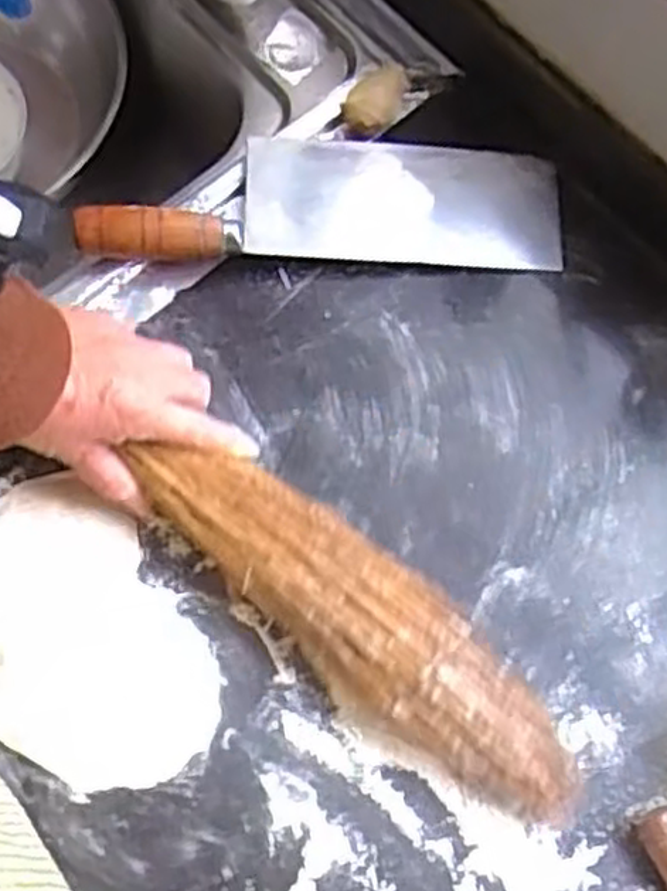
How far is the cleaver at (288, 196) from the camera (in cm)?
61.7
